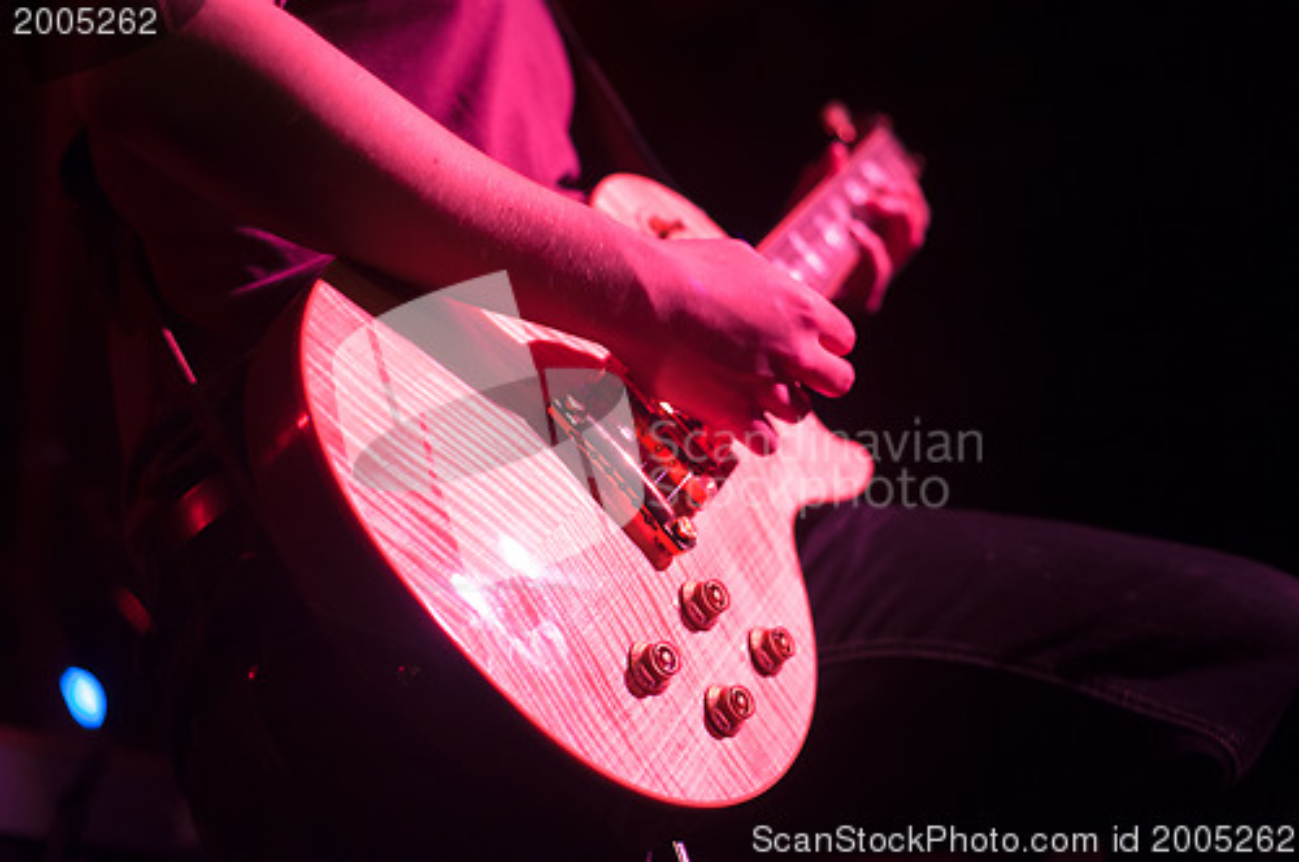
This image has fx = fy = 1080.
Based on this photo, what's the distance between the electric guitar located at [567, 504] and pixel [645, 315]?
4.0 inches
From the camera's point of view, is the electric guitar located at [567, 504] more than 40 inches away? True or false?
false
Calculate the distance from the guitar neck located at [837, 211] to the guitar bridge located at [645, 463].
19.6 inches
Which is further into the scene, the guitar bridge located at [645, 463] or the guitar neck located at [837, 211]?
the guitar neck
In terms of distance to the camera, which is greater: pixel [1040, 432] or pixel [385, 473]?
pixel [1040, 432]
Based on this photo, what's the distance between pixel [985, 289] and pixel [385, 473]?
37.9 inches
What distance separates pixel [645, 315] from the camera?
20.7 inches
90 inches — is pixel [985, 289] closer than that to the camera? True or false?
true
